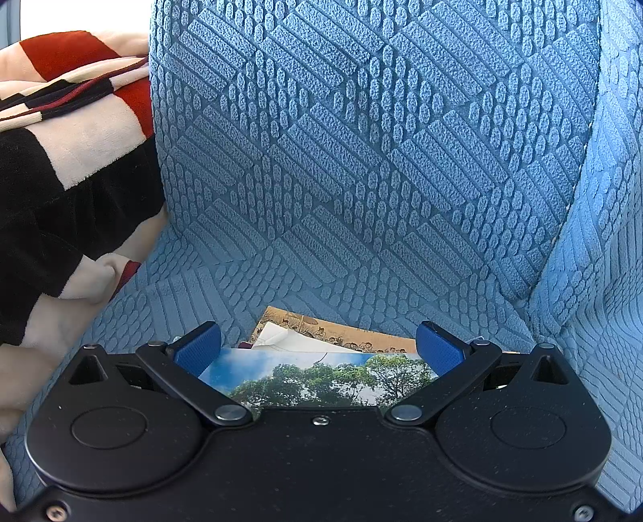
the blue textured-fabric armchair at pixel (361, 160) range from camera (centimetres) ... 21.0
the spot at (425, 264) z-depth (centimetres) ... 23.6
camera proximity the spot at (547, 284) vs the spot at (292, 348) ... spot at (292, 348)
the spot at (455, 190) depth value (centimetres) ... 20.0
